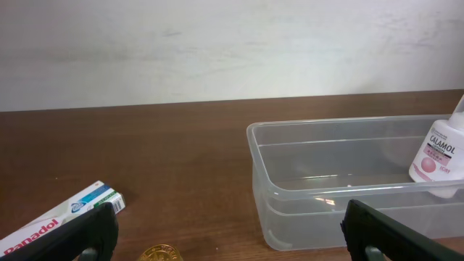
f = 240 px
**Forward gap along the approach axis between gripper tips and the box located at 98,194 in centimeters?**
Roughly 16.3 centimeters.

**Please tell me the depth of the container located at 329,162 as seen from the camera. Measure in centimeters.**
That's 34.7 centimeters.

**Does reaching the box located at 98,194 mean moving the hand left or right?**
Left!

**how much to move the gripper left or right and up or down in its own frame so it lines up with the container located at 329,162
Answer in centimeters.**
Go 14.3 centimeters right and 12.2 centimeters down.

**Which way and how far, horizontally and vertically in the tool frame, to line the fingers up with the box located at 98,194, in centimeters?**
Go 17.2 centimeters left and 13.4 centimeters down.

